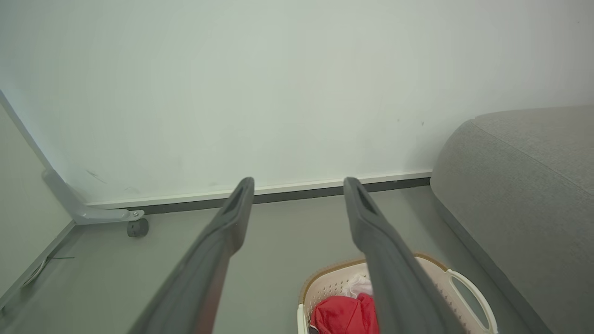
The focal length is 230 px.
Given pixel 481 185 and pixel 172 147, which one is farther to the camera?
pixel 172 147

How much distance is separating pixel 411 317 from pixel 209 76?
62.7cm

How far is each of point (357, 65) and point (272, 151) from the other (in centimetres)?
33.5

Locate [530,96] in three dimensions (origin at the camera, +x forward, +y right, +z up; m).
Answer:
(0.674, 0.740, 0.259)

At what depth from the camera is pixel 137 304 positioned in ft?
1.709

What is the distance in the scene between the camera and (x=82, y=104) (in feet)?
1.799

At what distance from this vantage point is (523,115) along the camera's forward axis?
19.34 inches

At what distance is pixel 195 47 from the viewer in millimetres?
513

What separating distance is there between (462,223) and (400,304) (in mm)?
623

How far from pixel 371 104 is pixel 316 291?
0.509 m

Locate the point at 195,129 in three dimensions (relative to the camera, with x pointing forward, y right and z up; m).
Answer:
(0.621, -0.291, 0.133)

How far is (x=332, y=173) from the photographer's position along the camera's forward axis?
29.79 inches

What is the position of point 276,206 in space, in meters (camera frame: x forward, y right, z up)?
(0.788, -0.077, -0.105)

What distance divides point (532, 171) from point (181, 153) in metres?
0.826

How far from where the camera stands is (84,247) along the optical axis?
2.154 feet

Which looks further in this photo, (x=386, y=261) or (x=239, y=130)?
(x=239, y=130)

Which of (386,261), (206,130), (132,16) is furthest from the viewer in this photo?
(206,130)

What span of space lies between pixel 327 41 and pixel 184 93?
0.383 metres

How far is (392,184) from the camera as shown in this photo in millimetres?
809

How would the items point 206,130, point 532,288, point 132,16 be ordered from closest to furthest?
point 532,288
point 132,16
point 206,130

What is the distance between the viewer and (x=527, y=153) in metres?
0.412

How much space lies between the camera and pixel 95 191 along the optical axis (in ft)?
2.265

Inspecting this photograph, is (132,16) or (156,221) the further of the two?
(156,221)
